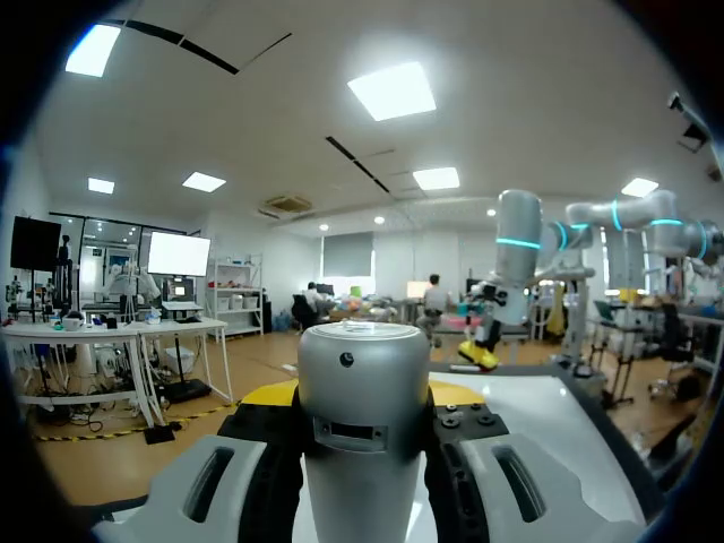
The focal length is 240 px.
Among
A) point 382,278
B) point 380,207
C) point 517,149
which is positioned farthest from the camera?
point 382,278

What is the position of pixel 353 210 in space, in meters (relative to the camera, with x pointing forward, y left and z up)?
(4.463, 0.274, 1.325)

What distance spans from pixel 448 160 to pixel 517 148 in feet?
3.00

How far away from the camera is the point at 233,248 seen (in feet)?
14.56

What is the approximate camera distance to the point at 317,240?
618.3cm

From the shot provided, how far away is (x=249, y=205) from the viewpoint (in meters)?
4.06

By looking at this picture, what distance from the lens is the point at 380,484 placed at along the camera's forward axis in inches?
2.56

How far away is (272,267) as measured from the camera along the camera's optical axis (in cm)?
518.6

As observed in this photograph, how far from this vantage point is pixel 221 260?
399.4 cm

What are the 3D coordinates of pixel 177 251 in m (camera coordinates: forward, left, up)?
(1.603, 1.672, 0.249)

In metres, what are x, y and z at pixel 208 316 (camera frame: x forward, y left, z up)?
(3.809, 3.027, -0.687)

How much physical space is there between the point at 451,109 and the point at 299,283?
5006 mm

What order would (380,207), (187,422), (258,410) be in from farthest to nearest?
(380,207) > (187,422) > (258,410)

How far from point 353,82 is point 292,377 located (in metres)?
3.01

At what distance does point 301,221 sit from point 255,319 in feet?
7.80

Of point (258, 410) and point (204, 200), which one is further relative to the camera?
point (204, 200)

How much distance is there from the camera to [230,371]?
240.6 centimetres

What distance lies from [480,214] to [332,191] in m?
2.85

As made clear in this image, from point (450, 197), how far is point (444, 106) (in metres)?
2.19

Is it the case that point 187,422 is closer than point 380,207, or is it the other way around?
point 187,422

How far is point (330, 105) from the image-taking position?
174.8 cm

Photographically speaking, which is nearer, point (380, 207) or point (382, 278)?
point (380, 207)

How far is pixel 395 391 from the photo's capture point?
7.2cm
